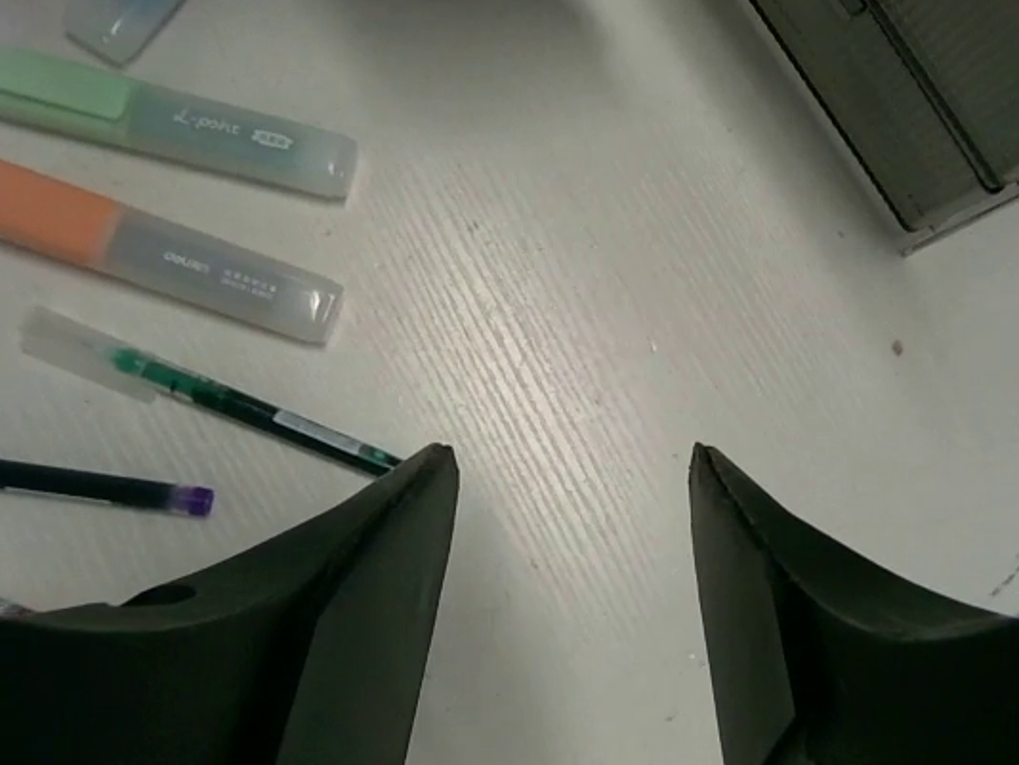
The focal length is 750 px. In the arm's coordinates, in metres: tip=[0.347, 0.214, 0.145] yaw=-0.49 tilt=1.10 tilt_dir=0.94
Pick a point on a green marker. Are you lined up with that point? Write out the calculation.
Green marker: at (71, 346)
Where the gripper would land if lowered straight down: (490, 492)
Offset right in the picture: about -0.139 m
Offset up in the picture: about 0.045 m
Picture right, in the arm's axes = (cos(yaw), sin(yaw)) = (cos(-0.49), sin(-0.49)) = (0.882, -0.471)
Picture up, in the arm's axes = (-sin(yaw), cos(yaw)) = (0.471, 0.882)
Move = offset right * picture right + offset up * picture up = -0.139 * (0.882, -0.471) + 0.045 * (0.471, 0.882) = (-0.101, 0.105) m
New position = tip + move = (0.347, 0.214) + (-0.101, 0.105) = (0.246, 0.319) m
Distance to move = sqrt((-0.101)^2 + 0.105^2) = 0.146 m
Lined up (within 0.02 m)? 0.146 >= 0.02, so no
